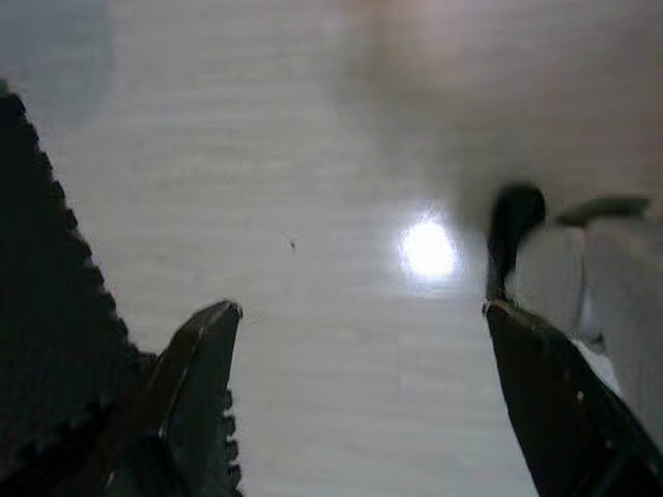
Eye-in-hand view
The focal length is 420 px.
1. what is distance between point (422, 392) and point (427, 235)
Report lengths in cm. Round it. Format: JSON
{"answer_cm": 27}
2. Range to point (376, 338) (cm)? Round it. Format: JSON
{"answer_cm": 67}
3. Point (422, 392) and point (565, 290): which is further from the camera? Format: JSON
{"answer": "point (422, 392)"}
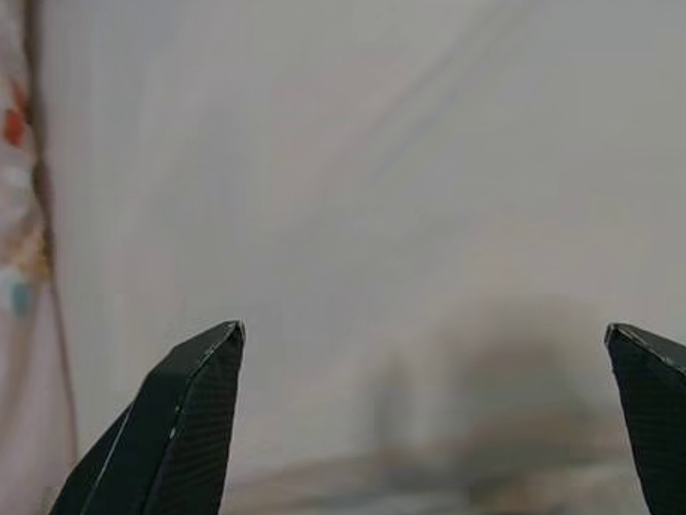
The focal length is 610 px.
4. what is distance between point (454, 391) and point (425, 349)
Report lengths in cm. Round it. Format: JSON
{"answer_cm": 2}
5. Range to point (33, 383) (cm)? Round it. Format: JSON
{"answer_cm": 40}
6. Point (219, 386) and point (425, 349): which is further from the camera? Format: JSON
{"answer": "point (425, 349)"}
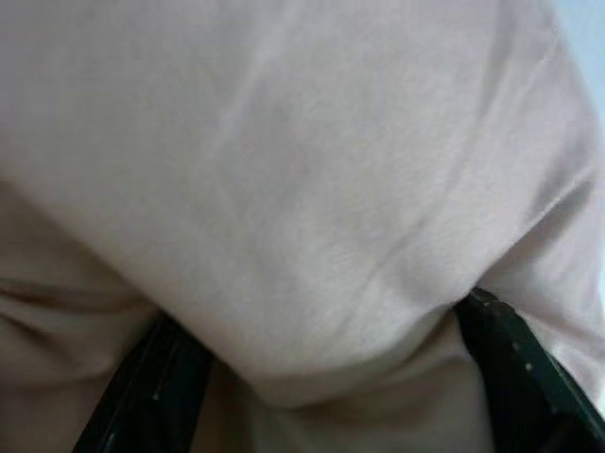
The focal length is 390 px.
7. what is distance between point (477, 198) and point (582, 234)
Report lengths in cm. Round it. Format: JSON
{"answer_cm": 4}
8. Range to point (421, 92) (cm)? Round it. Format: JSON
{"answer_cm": 7}
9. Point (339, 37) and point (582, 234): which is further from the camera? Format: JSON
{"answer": "point (582, 234)"}
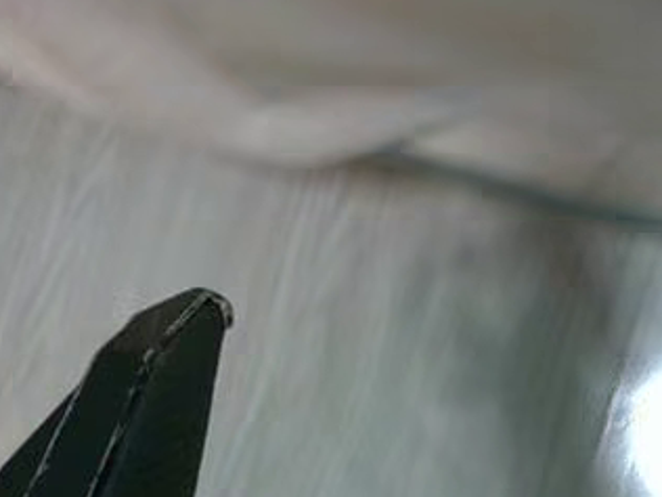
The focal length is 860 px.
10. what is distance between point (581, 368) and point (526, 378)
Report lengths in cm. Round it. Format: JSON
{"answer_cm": 3}
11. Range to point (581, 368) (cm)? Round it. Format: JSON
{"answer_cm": 45}
